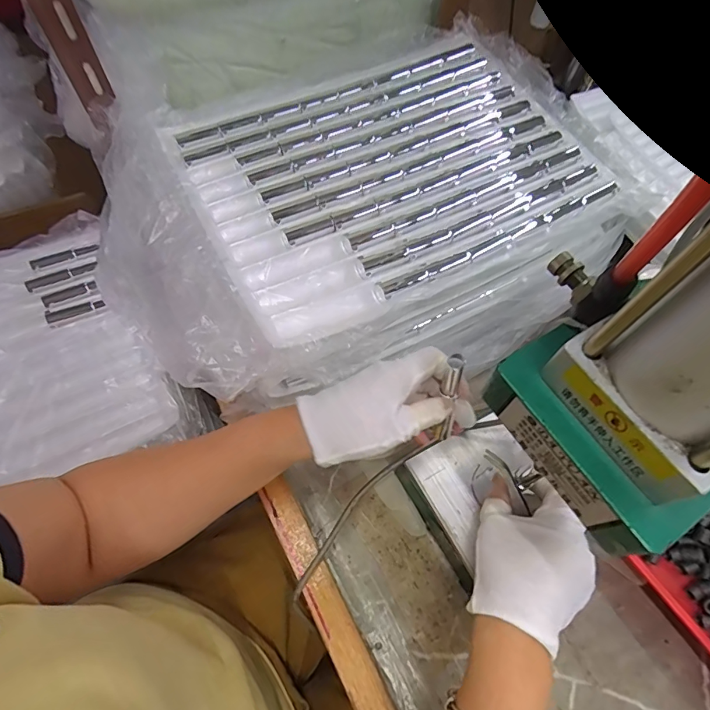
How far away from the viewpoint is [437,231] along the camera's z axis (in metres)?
0.43

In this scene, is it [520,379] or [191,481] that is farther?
[191,481]

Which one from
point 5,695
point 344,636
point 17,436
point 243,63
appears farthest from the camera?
point 243,63

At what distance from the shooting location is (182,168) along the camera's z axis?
44.0cm

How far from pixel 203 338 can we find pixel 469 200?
0.30 m

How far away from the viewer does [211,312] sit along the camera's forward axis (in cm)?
34.5

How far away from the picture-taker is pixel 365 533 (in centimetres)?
41.2

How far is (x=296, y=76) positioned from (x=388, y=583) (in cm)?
58.9

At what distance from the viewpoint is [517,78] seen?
527 millimetres

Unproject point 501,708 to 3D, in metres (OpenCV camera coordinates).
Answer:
(0.090, 0.217, 0.268)

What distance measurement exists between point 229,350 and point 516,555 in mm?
251

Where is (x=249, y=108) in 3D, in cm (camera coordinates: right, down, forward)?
(-11.9, -27.8, 49.3)

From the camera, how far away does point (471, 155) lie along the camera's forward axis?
1.559 ft

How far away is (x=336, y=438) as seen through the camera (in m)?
0.31

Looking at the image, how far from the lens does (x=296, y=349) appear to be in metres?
0.34

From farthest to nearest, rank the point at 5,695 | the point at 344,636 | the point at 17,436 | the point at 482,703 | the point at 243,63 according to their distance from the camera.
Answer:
1. the point at 243,63
2. the point at 17,436
3. the point at 344,636
4. the point at 482,703
5. the point at 5,695

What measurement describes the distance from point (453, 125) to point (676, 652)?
0.56 meters

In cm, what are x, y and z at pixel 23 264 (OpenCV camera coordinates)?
(-39.0, -10.6, 51.4)

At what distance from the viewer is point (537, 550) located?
294 mm

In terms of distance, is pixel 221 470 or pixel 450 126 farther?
pixel 450 126

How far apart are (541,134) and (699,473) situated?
44.9cm

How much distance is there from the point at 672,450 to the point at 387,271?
275 mm

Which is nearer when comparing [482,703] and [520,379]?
[520,379]
